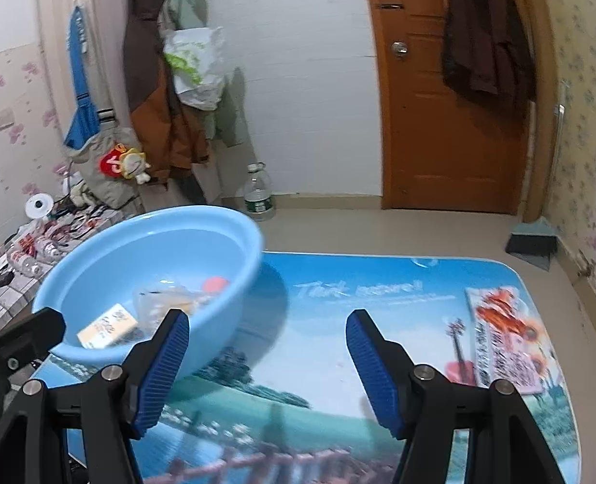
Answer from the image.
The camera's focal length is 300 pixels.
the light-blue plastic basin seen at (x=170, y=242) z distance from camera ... 36.5 centimetres.
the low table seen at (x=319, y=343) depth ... 28.2 centimetres.
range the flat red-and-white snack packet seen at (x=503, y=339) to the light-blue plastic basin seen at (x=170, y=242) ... 41.4 centimetres.
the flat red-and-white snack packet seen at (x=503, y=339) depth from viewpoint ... 23.9 centimetres.
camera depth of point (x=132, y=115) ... 91.2 centimetres.
